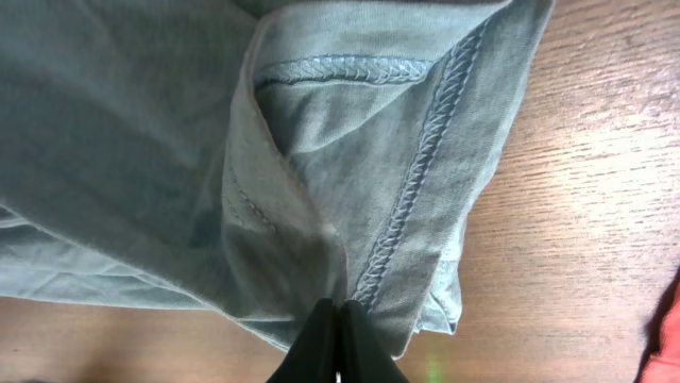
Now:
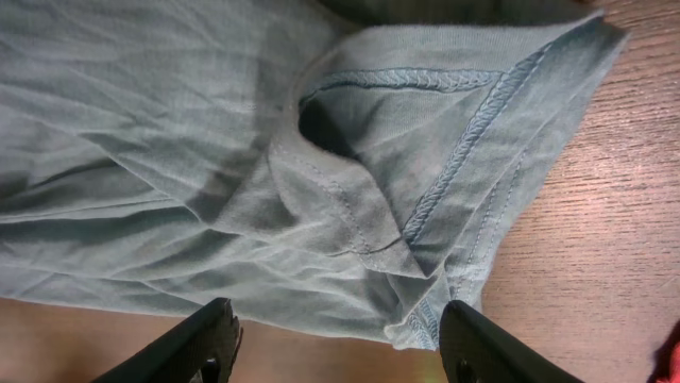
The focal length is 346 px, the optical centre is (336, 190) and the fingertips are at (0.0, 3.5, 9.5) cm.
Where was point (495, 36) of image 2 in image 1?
[421, 14]
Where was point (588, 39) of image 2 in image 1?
[519, 14]
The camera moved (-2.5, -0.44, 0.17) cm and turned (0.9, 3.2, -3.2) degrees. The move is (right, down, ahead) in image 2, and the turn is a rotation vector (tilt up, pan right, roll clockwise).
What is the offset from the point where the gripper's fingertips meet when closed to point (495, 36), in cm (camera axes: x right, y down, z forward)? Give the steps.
In image 1: (421, 14)
Lens distortion: small
Corrected for the turn = (421, 14) rotated by (-0.9, -3.2, 3.2) degrees = (410, 27)
Parallax in x = 410 - 495 = -85 px
Pixels from centre = 410 - 336 = 74 px
Depth = (focal length × move right - pixels from centre × move ahead) / parallax = (346 × (-2.5) - 74 × 0.17) / (-85) = (-865 - 12.58) / (-85) = -877.58 / (-85) = 10.3 cm
Right of the camera = (x - centre x) × depth / focal length = (495 - 336) × 10.3 / 346 = 4.7 cm
Down from the camera = (y - centre y) × depth / focal length = (36 - 190) × 10.3 / 346 = -4.6 cm
Offset = (right, down, depth) - fingertips = (4.7, -4.6, 10.3) - (0.0, 3.5, 9.5) = (4.7, -8.1, 0.8) cm
Between the fingers? no
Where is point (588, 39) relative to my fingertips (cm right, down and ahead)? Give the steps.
In image 1: (519, 14)
Lens distortion: small
Corrected for the turn = (519, 14) rotated by (-0.9, -3.2, 3.2) degrees = (503, 35)
Parallax in x = 503 - 588 = -85 px
Pixels from centre = 503 - 336 = 167 px
Depth = (focal length × move right - pixels from centre × move ahead) / parallax = (346 × (-2.5) - 167 × 0.17) / (-85) = (-865 - 28.39) / (-85) = -893.39 / (-85) = 10.5 cm
Right of the camera = (x - centre x) × depth / focal length = (588 - 336) × 10.5 / 346 = 7.6 cm
Down from the camera = (y - centre y) × depth / focal length = (39 - 190) × 10.5 / 346 = -4.6 cm
Offset = (right, down, depth) - fingertips = (7.6, -4.6, 10.5) - (0.0, 3.5, 9.5) = (7.6, -8.1, 1.0) cm
Between the fingers? no
